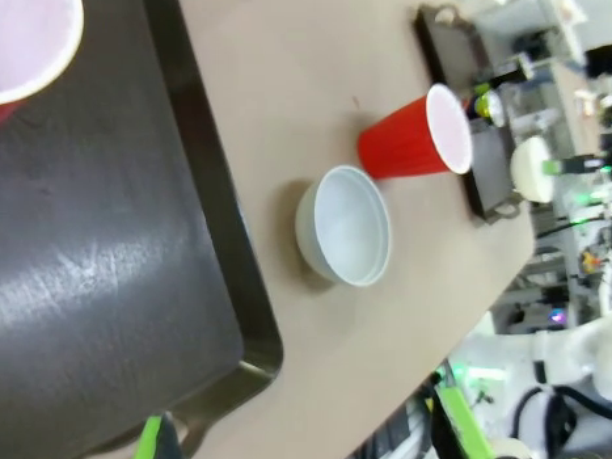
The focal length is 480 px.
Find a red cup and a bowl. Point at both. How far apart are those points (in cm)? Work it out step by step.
Red cup: at (423, 139), depth ~ 45.1 cm
Bowl: at (342, 224), depth ~ 47.4 cm
Gap across the image ~ 11.6 cm
Depth gap = 47.4 - 45.1 = 2.3 cm
Total distance = sqrt(gap across the image**2 + depth gap**2) = sqrt(11.6**2 + 2.3**2) = 11.8 cm
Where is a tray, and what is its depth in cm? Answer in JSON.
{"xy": [68, 290], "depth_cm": 29.8}
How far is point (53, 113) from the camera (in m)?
0.307
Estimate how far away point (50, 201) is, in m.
0.298
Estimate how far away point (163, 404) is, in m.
0.332
